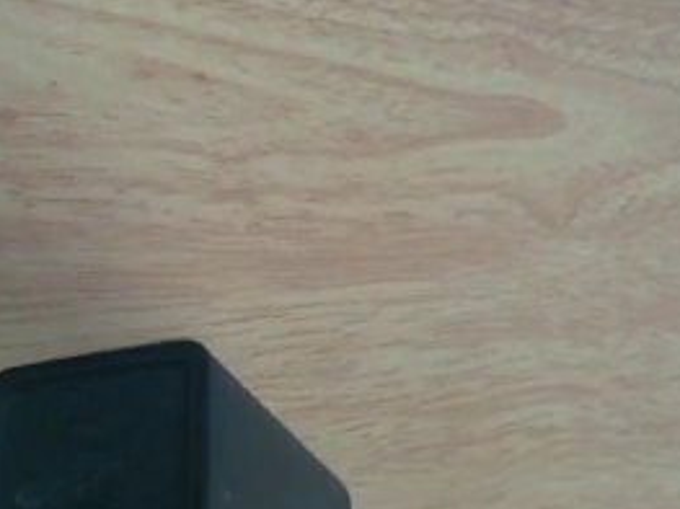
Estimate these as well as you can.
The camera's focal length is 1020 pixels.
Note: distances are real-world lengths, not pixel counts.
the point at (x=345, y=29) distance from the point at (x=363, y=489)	8.2cm
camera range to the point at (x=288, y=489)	10.6cm
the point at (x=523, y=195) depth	20.2cm
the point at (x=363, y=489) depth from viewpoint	16.1cm
